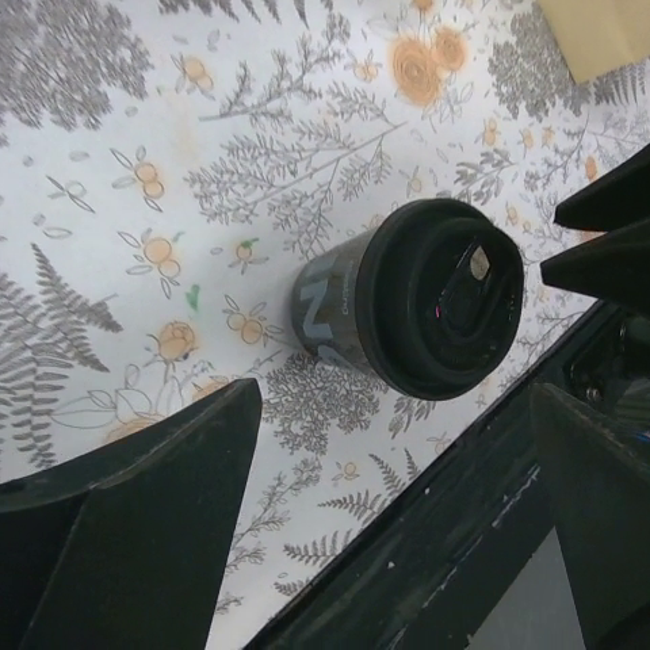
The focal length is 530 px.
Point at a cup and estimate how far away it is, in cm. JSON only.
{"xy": [413, 304], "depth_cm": 20.5}
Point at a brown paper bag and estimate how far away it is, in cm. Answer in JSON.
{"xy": [603, 34], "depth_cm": 43.5}
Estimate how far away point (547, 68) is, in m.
0.45
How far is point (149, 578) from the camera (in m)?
0.09
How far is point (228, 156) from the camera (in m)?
0.28
